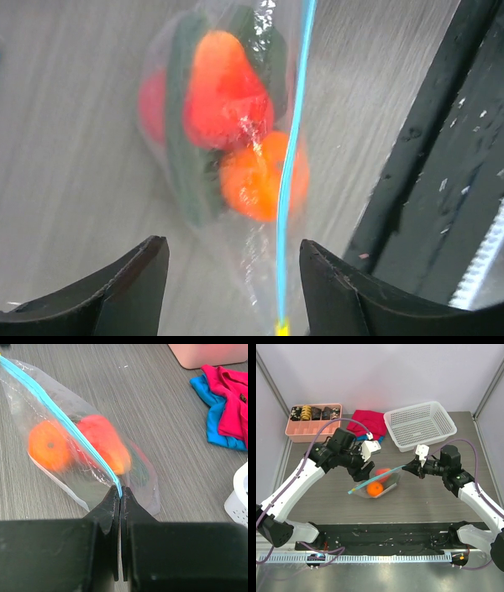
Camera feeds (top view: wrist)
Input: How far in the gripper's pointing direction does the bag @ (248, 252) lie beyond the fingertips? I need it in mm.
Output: approximately 119 mm
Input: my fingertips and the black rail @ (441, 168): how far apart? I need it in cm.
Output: approximately 32.9 cm
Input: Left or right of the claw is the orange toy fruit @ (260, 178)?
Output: right
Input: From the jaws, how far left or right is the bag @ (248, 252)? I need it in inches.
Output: right: 0.5 in
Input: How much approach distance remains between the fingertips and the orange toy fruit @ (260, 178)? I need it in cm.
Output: approximately 9.4 cm
